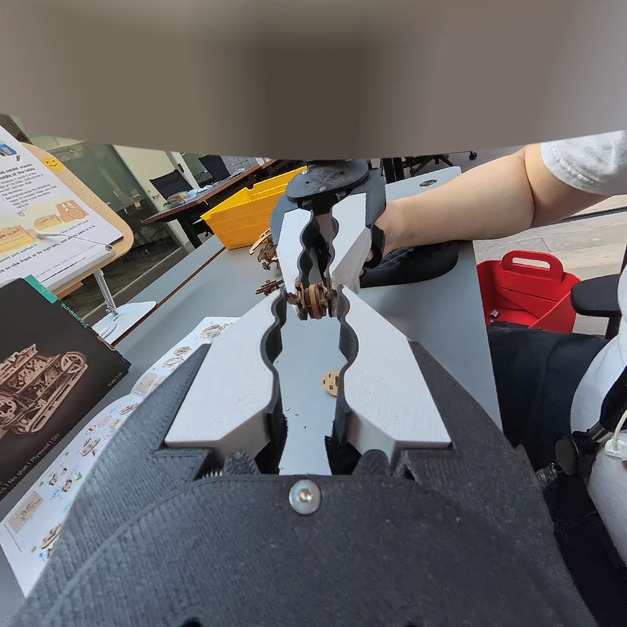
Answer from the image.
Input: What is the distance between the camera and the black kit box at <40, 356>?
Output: about 12.2 inches
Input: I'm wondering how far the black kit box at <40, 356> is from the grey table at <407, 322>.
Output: about 16.6 inches
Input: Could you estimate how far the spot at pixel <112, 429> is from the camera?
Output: about 11.3 inches
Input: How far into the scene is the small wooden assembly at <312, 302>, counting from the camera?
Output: about 5.9 inches
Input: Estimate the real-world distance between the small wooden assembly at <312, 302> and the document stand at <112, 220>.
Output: about 22.5 inches
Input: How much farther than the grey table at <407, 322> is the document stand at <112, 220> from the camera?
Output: about 9.7 inches
